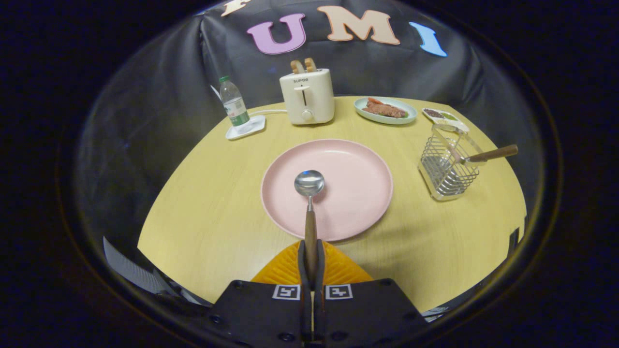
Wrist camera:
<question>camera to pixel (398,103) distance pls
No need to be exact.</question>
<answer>Approximately 18 in</answer>
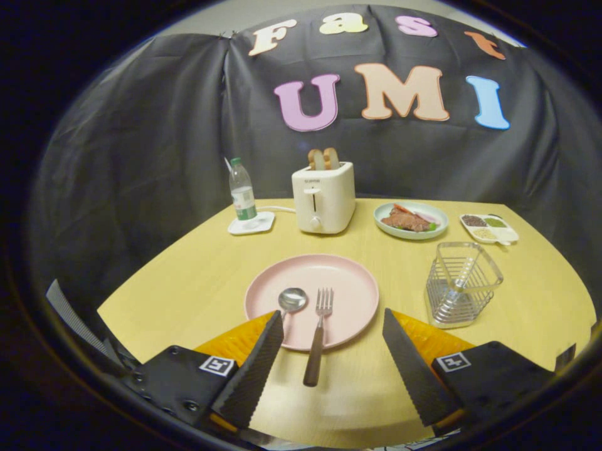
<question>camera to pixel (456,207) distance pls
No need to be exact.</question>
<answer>Approximately 23 in</answer>
